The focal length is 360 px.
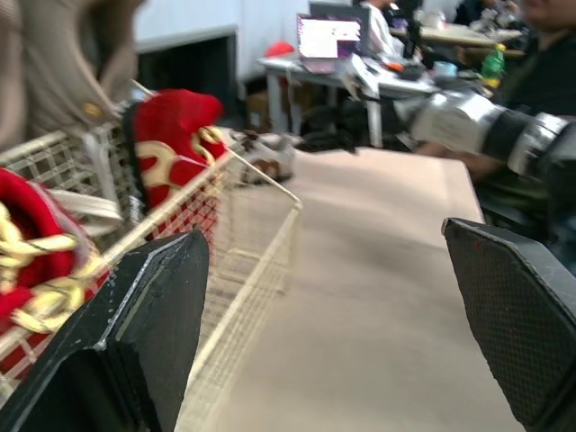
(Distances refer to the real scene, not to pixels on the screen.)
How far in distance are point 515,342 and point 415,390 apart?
0.242 m

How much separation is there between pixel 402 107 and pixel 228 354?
1.066 feet

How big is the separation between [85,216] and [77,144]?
0.049 m

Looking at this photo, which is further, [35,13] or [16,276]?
[35,13]

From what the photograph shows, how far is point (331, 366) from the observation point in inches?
11.51

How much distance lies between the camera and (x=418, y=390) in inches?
10.89

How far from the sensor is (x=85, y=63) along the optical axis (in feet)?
0.705

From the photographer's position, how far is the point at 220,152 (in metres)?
0.297

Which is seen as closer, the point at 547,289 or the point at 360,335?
the point at 547,289

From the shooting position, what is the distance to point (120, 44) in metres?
0.266

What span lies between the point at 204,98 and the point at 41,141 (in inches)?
4.36

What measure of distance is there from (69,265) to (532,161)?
393 mm

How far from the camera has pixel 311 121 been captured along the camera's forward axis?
0.479 meters

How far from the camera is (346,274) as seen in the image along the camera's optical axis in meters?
0.389

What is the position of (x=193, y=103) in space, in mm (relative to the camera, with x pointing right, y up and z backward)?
(-72, 81, -261)

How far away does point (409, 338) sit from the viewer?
0.320m

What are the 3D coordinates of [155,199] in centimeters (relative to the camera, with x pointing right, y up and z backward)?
(-10.5, 1.0, -27.5)

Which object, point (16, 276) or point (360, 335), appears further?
point (360, 335)

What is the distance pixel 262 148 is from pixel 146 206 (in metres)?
0.257

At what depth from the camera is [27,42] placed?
0.693ft

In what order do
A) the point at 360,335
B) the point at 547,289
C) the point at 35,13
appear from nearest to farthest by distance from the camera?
the point at 547,289
the point at 35,13
the point at 360,335

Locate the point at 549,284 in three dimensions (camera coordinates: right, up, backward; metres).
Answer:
(0.047, -0.013, -0.063)

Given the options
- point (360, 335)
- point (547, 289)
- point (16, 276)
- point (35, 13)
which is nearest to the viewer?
point (547, 289)
